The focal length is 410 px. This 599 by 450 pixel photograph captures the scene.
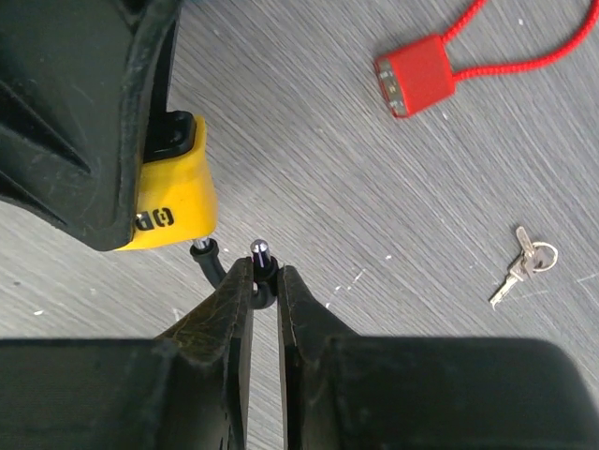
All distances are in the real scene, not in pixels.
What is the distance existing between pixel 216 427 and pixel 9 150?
0.076 meters

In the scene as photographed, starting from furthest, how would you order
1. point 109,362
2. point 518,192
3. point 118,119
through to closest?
point 518,192 > point 118,119 > point 109,362

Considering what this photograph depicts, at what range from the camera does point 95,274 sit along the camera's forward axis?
222 millimetres

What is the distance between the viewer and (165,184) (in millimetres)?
117

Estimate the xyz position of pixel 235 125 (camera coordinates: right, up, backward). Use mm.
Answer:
(-35, 53, -215)

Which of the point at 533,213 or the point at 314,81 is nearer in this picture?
the point at 314,81

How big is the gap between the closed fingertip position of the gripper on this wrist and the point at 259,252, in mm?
13

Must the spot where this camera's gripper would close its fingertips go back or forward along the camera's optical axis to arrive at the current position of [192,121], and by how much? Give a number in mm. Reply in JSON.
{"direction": "back", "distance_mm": 28}

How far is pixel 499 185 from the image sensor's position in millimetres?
266

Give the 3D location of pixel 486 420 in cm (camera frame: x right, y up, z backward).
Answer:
(1.4, -1.5, -3.1)

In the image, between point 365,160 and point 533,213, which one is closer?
point 365,160

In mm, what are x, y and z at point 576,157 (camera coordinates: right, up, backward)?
(180, 44, -273)

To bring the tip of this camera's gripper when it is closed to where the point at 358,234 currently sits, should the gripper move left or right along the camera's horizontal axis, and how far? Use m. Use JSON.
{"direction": "right", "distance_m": 0.049}

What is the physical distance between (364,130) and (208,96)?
0.089 metres

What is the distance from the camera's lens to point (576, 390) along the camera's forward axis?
0.033 meters

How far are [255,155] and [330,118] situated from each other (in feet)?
0.154

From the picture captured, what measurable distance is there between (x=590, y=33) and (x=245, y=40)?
20.3 centimetres

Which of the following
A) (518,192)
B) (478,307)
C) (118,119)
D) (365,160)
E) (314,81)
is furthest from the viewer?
(478,307)

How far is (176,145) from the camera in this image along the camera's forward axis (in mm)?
114

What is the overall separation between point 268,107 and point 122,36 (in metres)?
0.152

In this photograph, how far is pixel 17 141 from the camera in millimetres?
85

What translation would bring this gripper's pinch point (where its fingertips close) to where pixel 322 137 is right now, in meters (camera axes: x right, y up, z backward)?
(0.025, 0.066, -0.080)

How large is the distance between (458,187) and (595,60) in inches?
4.31

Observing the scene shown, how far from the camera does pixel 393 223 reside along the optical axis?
257mm

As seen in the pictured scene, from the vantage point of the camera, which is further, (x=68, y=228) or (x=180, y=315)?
(x=180, y=315)

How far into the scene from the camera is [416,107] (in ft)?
0.704

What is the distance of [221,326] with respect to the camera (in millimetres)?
86
